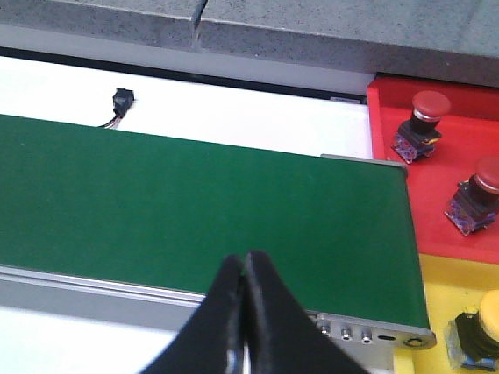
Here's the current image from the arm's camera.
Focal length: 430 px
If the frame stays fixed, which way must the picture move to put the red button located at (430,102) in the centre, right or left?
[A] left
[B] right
[A]
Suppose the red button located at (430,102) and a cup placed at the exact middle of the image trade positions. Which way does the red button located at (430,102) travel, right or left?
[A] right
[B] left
[B]
